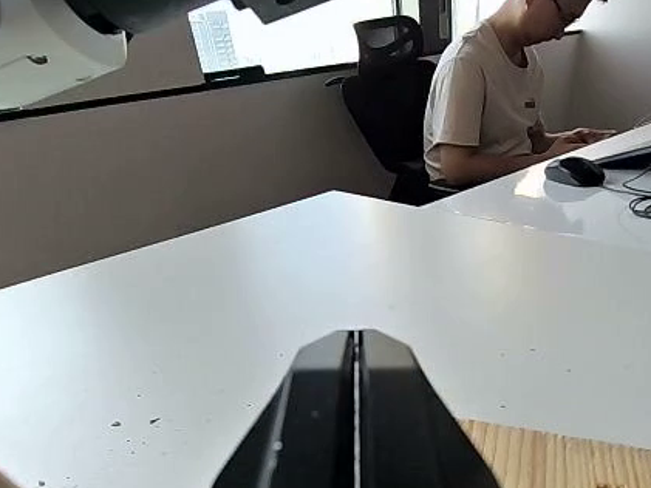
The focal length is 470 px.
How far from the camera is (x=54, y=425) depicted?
0.347 metres

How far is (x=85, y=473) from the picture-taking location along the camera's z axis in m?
0.291

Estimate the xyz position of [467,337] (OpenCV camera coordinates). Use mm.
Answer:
(111, 73, 353)

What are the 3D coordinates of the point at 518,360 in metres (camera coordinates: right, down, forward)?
(0.136, 0.082, 0.312)

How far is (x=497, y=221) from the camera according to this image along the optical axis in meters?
0.576

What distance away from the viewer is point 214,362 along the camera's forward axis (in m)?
0.391

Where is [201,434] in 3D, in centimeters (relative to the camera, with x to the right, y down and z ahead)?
(-8.2, 12.7, 30.7)

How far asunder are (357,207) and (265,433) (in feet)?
2.271

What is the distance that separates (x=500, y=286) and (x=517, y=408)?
0.167 m

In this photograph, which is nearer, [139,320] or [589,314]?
[589,314]

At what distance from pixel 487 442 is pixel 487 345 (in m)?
0.134

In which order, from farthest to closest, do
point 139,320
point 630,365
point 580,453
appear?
point 139,320 > point 630,365 > point 580,453

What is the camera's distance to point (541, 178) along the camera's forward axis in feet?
2.431

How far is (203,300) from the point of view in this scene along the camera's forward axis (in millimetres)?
514

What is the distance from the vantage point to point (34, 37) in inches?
6.81

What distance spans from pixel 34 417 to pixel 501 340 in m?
0.355

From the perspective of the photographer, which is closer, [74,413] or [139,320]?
[74,413]

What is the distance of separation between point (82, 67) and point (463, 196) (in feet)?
1.962

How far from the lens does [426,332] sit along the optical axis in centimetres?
37.0

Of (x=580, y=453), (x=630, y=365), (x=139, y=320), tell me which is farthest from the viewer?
(x=139, y=320)

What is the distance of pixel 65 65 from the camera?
18.6cm

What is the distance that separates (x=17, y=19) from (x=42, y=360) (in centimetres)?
36.7
